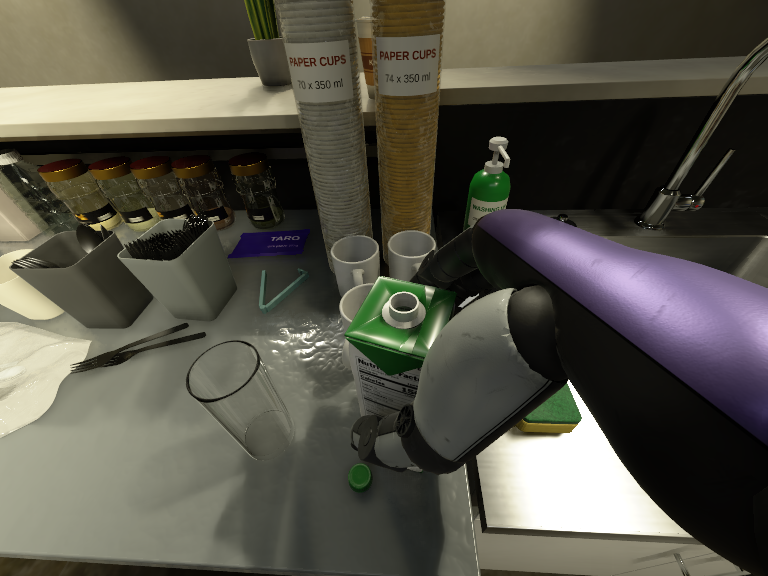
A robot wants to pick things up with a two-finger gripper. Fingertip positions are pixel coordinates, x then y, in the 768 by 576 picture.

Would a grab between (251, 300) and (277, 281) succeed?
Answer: No

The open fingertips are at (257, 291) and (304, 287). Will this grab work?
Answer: Yes

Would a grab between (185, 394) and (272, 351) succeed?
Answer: Yes

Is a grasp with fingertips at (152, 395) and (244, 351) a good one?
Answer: No

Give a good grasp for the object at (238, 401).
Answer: [[190, 416], [273, 358]]

